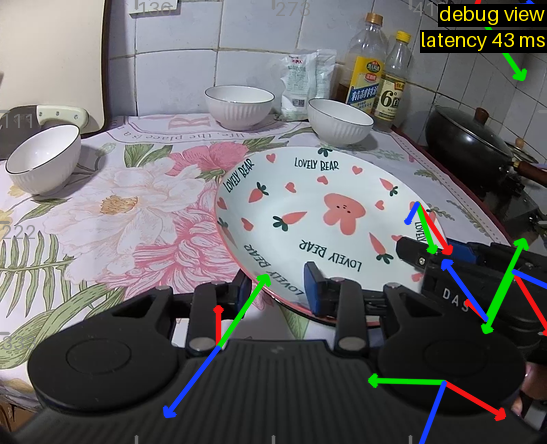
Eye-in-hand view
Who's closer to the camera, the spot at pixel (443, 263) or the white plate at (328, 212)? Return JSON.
{"estimate": "spot at pixel (443, 263)"}
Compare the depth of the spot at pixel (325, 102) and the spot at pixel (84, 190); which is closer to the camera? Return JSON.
{"estimate": "spot at pixel (84, 190)"}
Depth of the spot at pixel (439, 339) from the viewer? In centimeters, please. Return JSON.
{"estimate_cm": 5.4}
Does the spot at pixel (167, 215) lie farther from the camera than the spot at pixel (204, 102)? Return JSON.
{"estimate": false}
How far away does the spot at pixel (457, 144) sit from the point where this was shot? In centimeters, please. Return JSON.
{"estimate_cm": 44.0}
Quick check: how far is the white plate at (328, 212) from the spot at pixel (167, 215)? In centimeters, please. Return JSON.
{"estimate_cm": 15.8}
